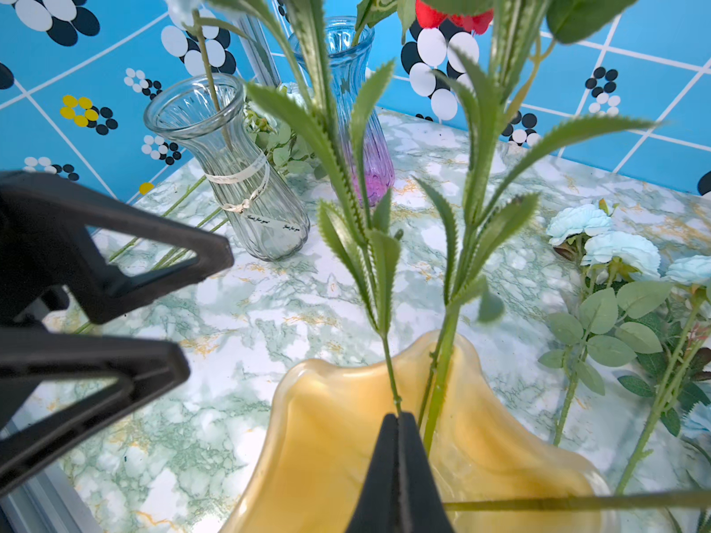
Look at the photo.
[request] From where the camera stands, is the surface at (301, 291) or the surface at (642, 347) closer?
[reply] The surface at (642, 347).
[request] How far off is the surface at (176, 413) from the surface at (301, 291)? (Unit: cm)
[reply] Approximately 19.2 cm.
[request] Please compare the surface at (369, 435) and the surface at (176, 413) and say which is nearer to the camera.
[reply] The surface at (369, 435).
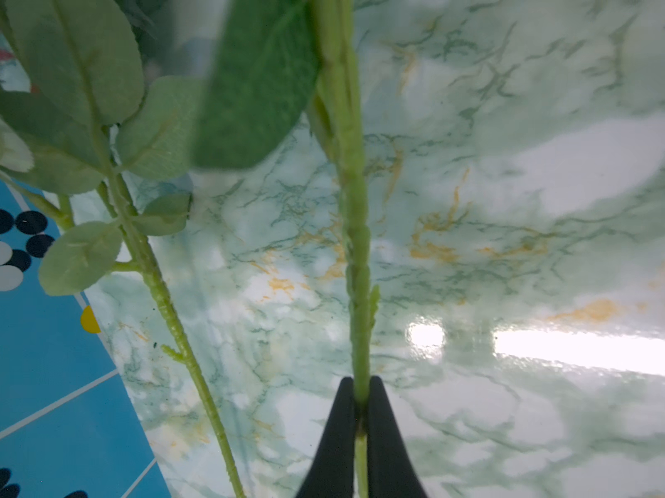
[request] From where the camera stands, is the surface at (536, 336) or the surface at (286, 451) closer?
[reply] The surface at (536, 336).
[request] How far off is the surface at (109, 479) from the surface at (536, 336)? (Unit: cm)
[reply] Approximately 36.9 cm.
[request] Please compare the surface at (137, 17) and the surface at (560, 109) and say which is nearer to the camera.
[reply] The surface at (560, 109).
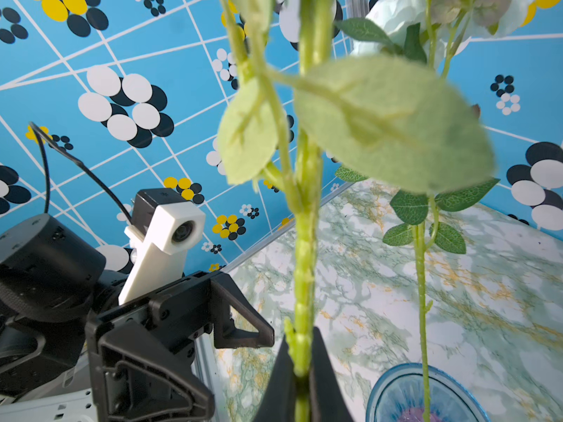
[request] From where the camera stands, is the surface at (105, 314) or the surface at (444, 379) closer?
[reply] The surface at (105, 314).
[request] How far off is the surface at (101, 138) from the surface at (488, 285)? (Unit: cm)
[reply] Approximately 79.9 cm.
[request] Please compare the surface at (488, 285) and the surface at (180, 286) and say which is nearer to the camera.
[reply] The surface at (180, 286).
